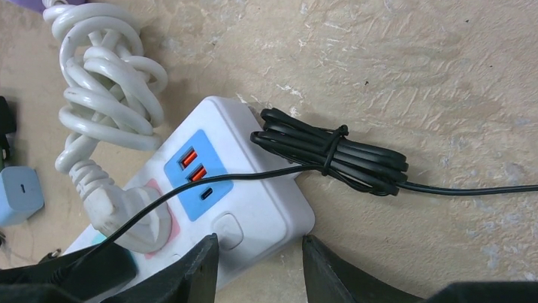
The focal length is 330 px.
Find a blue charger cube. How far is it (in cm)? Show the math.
Pixel: (15, 201)
Opposite edges: (6, 168), (20, 222)
Apparent size = sqrt((20 - 6)^2 + (222 - 168)^2) = 56 px
Physical size: about 4.9 cm
Distance from the camera = focal length * physical size / apparent size = 330 * 4.9 / 56 = 28.9 cm
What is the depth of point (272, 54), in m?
0.167
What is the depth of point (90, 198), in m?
0.153
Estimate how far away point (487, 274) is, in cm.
12.4
